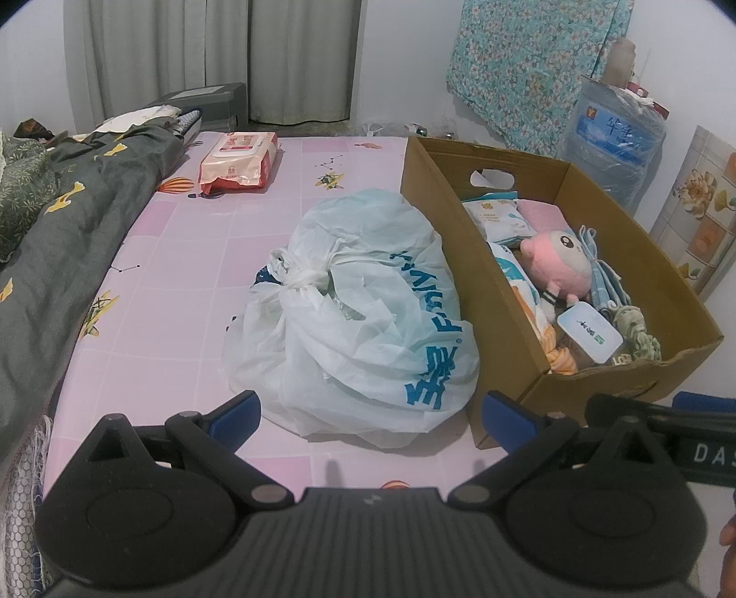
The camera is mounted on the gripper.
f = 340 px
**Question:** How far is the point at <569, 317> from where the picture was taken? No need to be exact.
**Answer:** The photo places the point at <569, 317> at a depth of 29 cm.

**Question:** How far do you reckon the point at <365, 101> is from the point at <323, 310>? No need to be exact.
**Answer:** The distance of the point at <365, 101> from the point at <323, 310> is about 217 cm.

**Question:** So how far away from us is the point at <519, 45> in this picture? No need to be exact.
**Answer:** The point at <519, 45> appears at a camera distance of 107 cm.

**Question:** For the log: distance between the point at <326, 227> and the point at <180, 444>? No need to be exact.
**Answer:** From the point at <326, 227> to the point at <180, 444> it is 23 cm.

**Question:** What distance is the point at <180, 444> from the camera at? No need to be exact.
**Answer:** Seen from the camera, the point at <180, 444> lies at a depth of 7 cm.

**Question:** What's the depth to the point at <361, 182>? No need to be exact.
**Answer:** The point at <361, 182> sits 55 cm from the camera.

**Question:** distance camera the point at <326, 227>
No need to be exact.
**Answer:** The point at <326, 227> appears at a camera distance of 27 cm.

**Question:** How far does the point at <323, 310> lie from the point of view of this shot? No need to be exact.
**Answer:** The point at <323, 310> appears at a camera distance of 24 cm.

